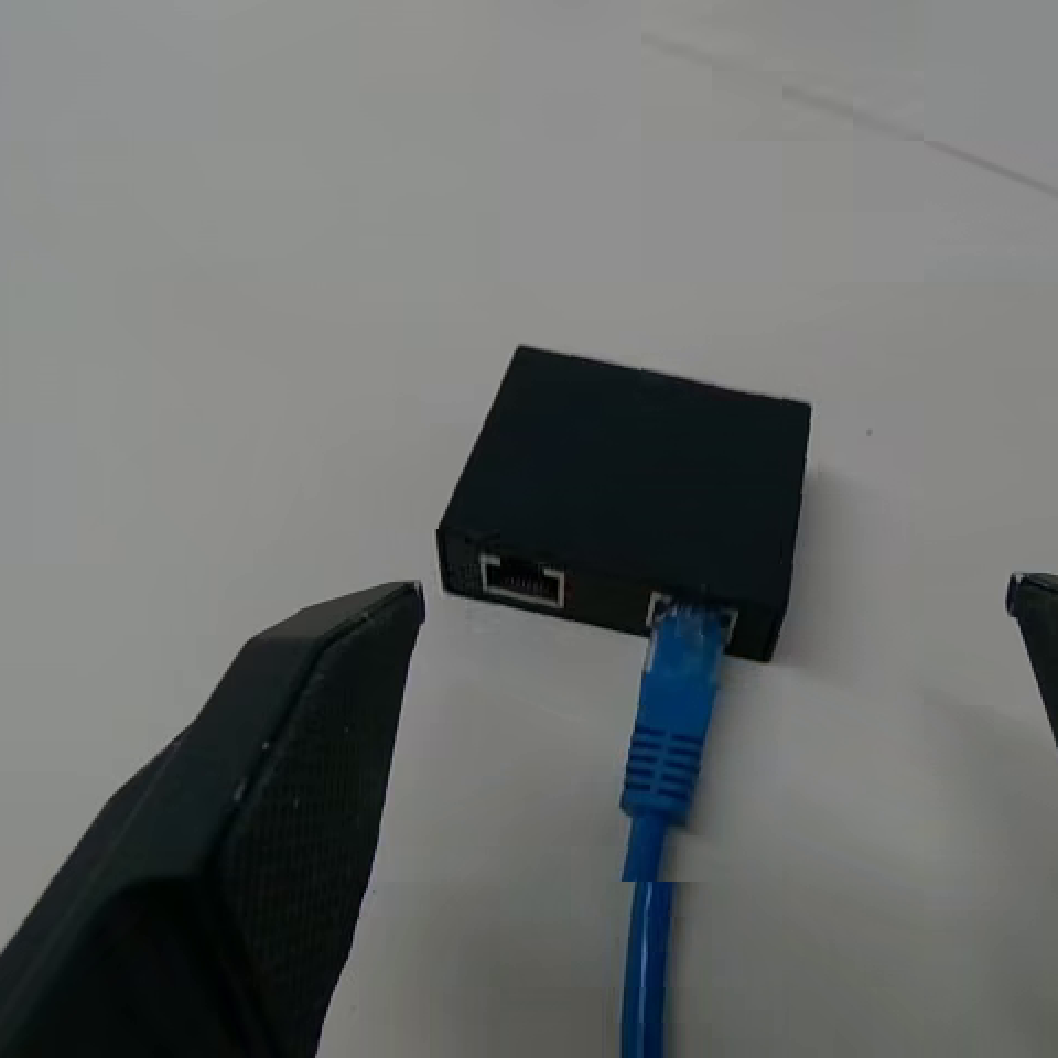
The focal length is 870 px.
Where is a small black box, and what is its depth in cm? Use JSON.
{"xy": [624, 490], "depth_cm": 14.7}
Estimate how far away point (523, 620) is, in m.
0.161
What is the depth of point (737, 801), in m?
0.142
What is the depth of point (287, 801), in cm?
6.4
